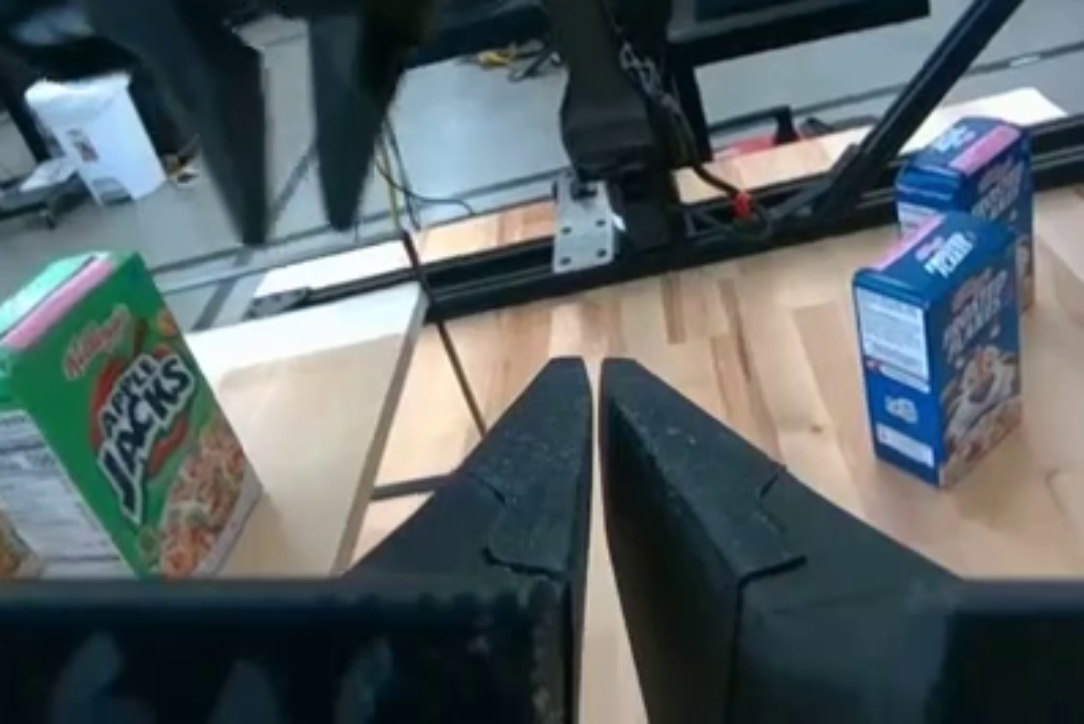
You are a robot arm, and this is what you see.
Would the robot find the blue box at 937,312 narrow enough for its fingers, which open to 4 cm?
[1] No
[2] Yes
[1] No

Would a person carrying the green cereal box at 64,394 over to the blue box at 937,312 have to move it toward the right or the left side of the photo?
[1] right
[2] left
[1] right

